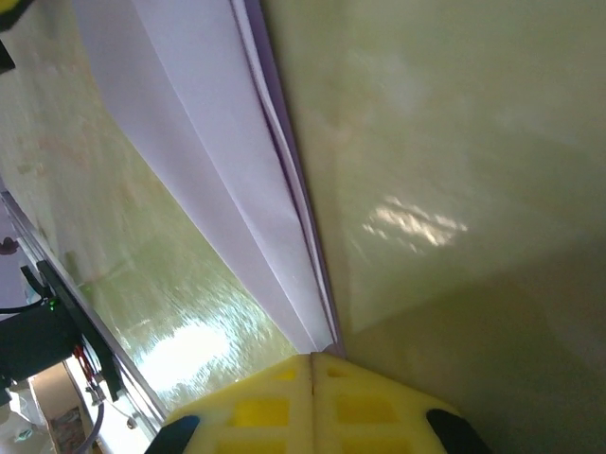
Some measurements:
Q: Distance of pixel <377, 179> relative to pixel <254, 427> in mm?
A: 46
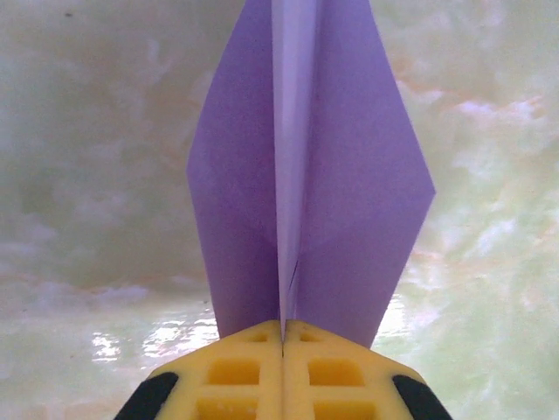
Q: Distance of pixel <166, 169> relative to pixel <204, 338> in mm?
A: 64
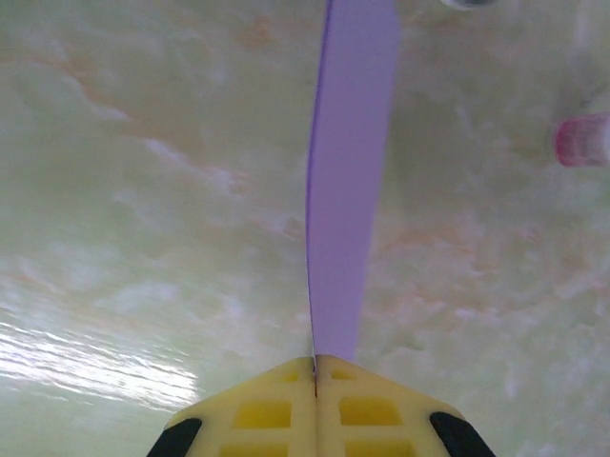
Q: Distance of pixel <185, 64> relative to pixel <349, 18> in mm?
A: 73
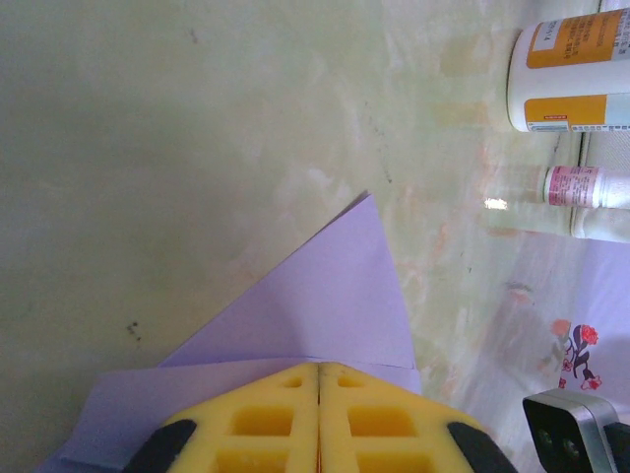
Q: Distance of pixel <327, 381> relative to pixel <252, 126> in mm?
A: 53
